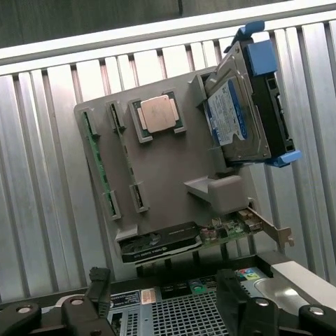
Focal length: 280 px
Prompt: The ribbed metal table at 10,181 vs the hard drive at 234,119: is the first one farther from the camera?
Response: yes

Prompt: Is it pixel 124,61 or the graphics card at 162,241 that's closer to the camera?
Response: the graphics card at 162,241

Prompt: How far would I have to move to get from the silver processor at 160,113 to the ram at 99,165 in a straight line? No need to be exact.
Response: 103 mm

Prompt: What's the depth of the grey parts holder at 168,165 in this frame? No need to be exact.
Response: 374 mm

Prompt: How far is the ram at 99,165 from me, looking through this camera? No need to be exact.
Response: 346 mm

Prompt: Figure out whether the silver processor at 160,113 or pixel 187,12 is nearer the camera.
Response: the silver processor at 160,113

